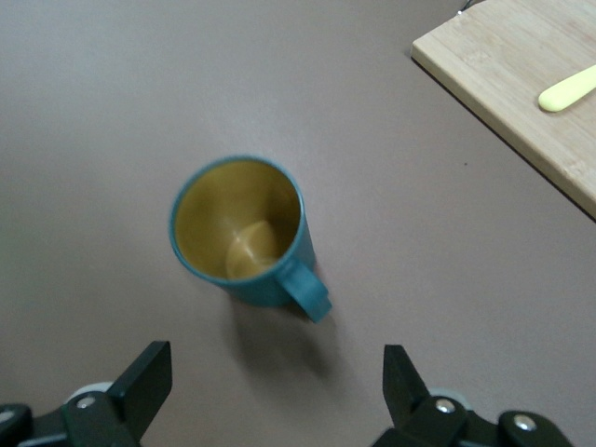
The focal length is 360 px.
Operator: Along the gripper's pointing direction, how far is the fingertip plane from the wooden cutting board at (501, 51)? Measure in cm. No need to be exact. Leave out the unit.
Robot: 19
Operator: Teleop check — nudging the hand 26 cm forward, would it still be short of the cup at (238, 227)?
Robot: no
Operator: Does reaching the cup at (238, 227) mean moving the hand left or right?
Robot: left
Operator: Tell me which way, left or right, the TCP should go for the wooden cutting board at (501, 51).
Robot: right
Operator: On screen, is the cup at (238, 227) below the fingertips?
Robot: no
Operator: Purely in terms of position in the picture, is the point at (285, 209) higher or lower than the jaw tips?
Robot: higher
